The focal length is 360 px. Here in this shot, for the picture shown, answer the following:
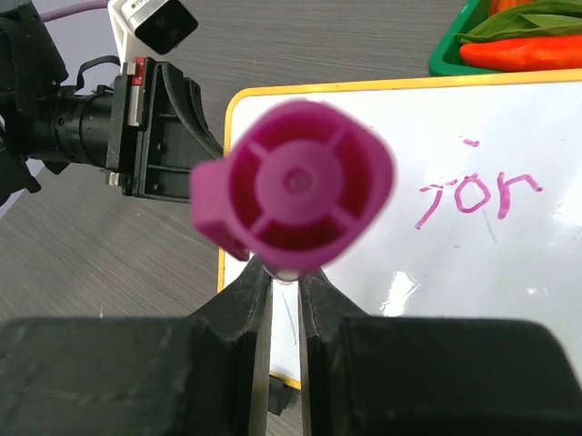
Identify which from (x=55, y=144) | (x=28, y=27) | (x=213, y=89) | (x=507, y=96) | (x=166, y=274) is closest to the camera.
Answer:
(x=507, y=96)

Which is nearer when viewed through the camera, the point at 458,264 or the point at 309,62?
the point at 458,264

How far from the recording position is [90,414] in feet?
0.10

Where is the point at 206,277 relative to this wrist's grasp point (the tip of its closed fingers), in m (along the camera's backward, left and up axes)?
(-0.209, 0.083, -0.042)

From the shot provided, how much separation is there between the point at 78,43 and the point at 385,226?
25.35 inches

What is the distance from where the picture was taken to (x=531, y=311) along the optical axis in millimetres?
184

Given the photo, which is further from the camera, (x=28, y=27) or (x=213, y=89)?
(x=213, y=89)

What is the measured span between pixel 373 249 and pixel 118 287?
308mm

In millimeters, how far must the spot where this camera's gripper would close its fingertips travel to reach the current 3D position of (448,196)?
107

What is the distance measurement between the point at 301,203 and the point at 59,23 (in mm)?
719

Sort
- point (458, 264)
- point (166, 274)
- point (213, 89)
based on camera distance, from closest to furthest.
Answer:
point (458, 264), point (166, 274), point (213, 89)

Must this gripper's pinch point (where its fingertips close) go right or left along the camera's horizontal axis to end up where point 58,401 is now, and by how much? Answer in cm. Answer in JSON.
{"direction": "left", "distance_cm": 1.7}

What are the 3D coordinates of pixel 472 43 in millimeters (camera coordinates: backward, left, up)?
(-289, -147, 143)

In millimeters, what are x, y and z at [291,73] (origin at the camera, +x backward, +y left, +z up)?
(-448, 1, 182)

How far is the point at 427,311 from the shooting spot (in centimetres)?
20.9

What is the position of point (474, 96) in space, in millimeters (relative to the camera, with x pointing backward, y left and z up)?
(-185, -95, 64)

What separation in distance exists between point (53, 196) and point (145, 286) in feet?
0.88

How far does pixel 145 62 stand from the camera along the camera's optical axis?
0.25m

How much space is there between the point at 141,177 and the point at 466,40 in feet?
0.93

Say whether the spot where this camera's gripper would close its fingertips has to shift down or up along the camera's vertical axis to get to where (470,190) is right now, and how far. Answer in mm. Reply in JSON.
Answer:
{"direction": "up", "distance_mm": 33}

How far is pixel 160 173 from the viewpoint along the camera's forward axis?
10.46 inches

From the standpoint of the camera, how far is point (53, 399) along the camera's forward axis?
0.098ft

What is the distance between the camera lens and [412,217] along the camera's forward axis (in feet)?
0.68

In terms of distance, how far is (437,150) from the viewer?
0.647 feet

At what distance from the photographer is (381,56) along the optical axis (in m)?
0.40

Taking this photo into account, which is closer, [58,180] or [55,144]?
[55,144]
